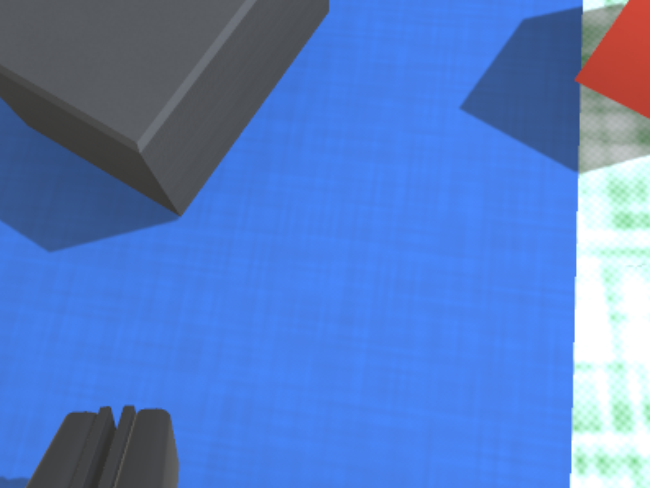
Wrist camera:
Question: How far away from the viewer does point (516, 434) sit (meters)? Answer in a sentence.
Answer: In this image, the depth of point (516, 434) is roughly 0.122m.

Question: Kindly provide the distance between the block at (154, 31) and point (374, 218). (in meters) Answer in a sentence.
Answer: Between the block at (154, 31) and point (374, 218), the distance is 0.067m.

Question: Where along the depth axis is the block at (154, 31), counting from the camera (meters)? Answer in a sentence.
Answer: The block at (154, 31) lies at roughly 0.118m from the camera.

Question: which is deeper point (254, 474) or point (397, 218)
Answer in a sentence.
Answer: Seen from the camera, of point (254, 474) and point (397, 218) the further one is point (397, 218).

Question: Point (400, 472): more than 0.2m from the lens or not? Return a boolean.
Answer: False

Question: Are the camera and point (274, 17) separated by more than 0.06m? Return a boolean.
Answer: True

